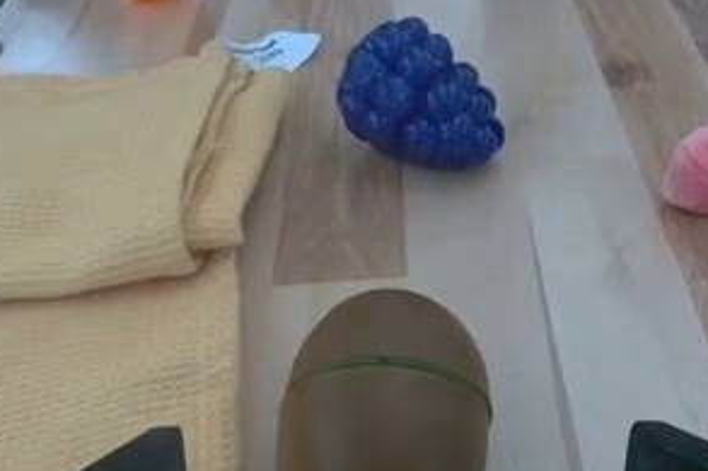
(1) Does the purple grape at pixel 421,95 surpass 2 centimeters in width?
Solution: Yes
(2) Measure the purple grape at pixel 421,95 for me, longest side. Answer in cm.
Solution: Approximately 6.2 centimeters
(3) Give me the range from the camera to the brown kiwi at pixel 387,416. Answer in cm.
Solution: Approximately 17.3 centimeters
